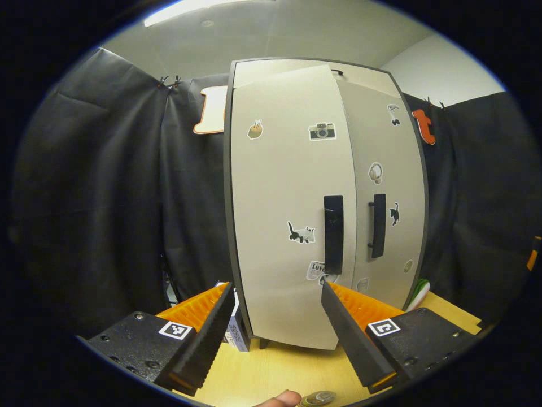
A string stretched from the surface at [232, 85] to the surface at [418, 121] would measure 89.1 cm.
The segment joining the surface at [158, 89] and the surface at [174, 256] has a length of 91.1 cm.
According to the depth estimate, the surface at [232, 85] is 36.6 cm from the camera.
